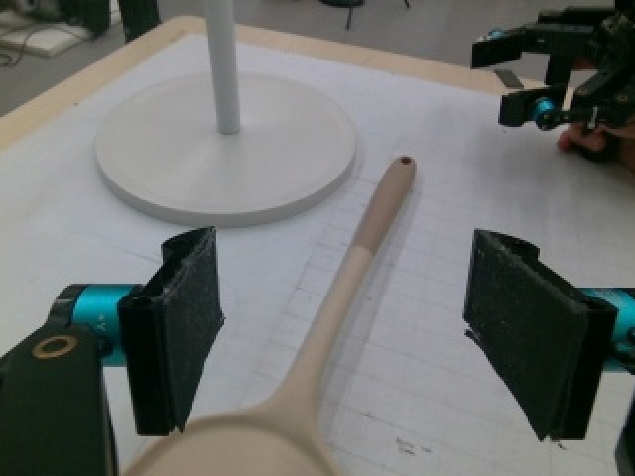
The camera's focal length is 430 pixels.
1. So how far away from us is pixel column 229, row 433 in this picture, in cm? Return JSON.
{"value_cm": 19.4}
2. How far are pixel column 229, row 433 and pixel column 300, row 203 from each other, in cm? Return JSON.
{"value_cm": 15.7}
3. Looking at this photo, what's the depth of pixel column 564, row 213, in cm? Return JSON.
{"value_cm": 32.9}
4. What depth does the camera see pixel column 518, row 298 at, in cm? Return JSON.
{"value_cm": 8.3}
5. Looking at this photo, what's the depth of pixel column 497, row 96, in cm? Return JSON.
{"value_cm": 45.9}
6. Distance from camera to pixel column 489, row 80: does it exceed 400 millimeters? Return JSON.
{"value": true}
